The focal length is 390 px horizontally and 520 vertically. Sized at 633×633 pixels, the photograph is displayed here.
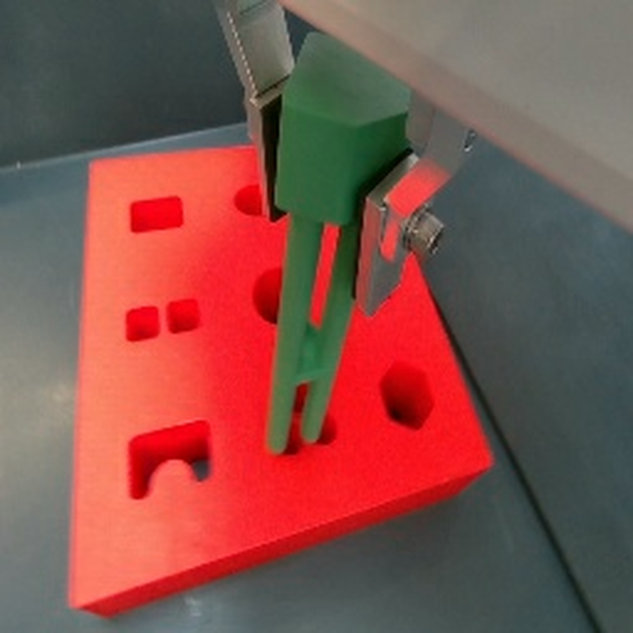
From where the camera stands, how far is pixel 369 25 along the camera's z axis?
2.81 inches

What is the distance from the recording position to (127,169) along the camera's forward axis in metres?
0.291

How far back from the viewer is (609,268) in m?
0.261

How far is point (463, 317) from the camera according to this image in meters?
0.317

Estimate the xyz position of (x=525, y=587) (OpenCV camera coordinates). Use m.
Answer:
(0.142, 0.133, 0.250)

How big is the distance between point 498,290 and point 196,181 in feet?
0.800

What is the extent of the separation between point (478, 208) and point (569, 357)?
0.366 feet

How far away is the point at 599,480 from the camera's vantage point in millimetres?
249

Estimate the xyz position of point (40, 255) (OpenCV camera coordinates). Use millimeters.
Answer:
(-216, -36, 307)

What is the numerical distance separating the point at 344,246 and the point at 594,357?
0.221 metres

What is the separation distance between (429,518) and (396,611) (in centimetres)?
5.1

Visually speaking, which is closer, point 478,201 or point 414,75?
point 414,75

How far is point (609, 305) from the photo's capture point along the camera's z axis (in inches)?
10.17

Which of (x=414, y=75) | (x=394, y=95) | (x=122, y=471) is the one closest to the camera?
(x=414, y=75)

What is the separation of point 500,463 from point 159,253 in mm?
271

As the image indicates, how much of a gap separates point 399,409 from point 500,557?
0.321 ft

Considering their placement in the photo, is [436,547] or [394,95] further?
[436,547]

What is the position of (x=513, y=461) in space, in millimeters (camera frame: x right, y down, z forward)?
(152, 81, 286)

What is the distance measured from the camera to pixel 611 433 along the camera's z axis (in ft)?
0.813

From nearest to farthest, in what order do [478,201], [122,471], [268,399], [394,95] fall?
1. [394,95]
2. [122,471]
3. [268,399]
4. [478,201]

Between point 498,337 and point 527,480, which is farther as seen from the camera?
point 498,337

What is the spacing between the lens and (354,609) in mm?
232

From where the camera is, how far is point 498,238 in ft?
1.012
